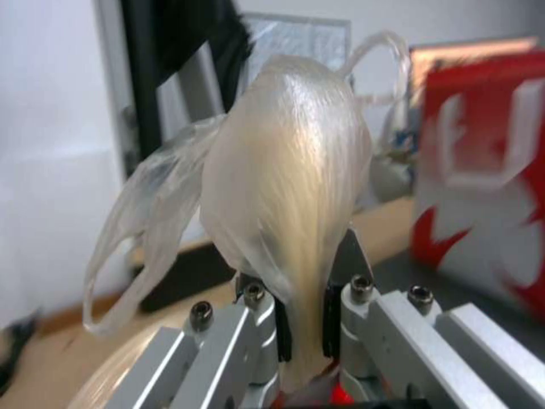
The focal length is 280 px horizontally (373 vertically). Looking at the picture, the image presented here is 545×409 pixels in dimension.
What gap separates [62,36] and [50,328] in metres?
0.37

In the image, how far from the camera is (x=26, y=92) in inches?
18.42

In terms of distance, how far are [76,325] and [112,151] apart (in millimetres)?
235

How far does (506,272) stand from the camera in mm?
362

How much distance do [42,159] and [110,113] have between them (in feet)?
0.43

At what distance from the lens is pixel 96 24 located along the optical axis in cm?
47.9

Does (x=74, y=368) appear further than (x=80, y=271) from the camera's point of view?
No

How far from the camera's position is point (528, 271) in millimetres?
342

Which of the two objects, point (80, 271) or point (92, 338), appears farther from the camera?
point (80, 271)

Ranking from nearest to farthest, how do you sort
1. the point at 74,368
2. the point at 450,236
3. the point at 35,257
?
1. the point at 74,368
2. the point at 450,236
3. the point at 35,257

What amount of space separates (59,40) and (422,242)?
2.221ft

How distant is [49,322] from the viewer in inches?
17.85

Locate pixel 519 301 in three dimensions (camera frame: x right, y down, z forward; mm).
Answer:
(316, 88, 350)

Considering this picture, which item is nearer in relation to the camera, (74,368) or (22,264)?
(74,368)

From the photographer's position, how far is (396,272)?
45.6cm

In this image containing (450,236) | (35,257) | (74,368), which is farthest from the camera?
(35,257)

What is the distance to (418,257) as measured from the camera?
0.48m

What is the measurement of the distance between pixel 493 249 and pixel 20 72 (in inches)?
30.19

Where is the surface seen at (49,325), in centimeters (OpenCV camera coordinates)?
(-36.3, 14.2, 44.5)

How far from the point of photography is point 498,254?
372mm

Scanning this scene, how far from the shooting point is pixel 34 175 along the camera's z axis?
49.1 cm

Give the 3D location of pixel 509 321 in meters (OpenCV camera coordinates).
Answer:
(0.295, 0.104, 0.341)

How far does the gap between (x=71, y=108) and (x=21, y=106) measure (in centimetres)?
7.2
